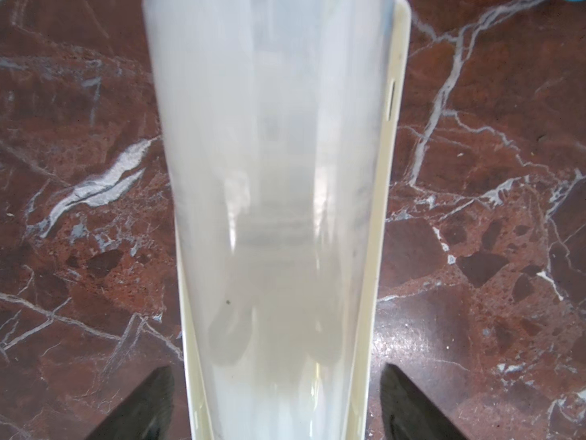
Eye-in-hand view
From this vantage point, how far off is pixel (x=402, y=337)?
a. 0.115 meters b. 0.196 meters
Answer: b.
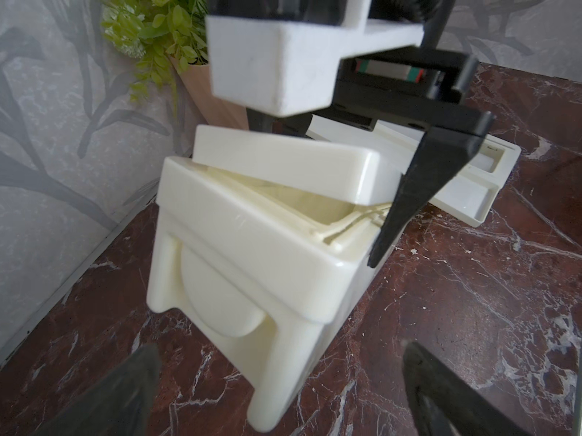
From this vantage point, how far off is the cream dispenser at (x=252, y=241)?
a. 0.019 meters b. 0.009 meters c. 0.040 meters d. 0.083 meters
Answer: d.
